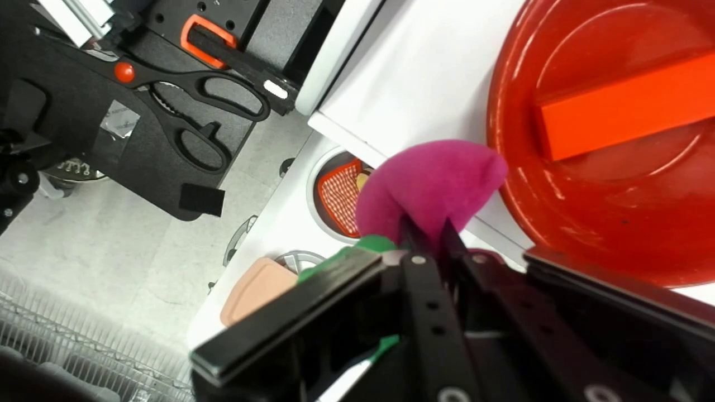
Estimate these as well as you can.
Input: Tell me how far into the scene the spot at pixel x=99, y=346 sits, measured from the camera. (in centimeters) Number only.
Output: 129.3
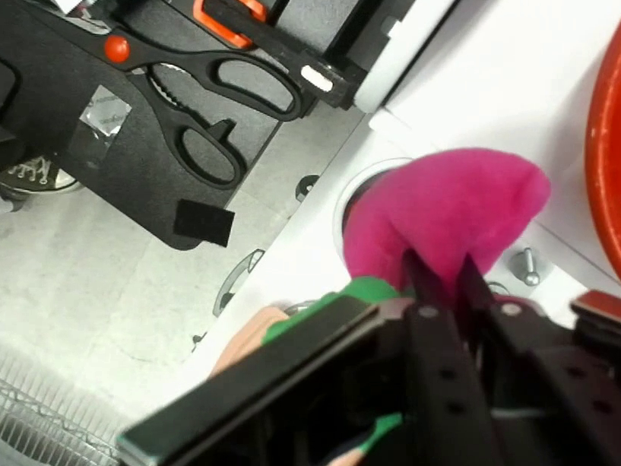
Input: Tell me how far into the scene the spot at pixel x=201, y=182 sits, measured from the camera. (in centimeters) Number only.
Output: 38.3
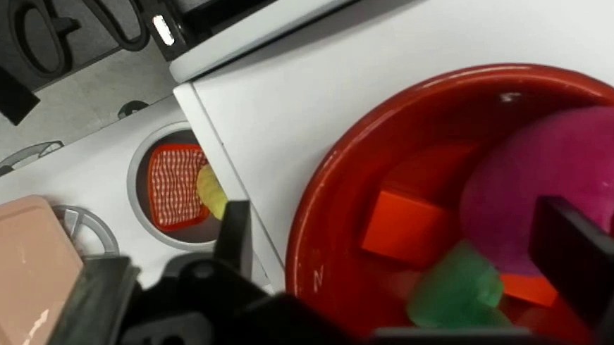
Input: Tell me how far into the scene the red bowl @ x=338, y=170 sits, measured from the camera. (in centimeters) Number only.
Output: 19.3
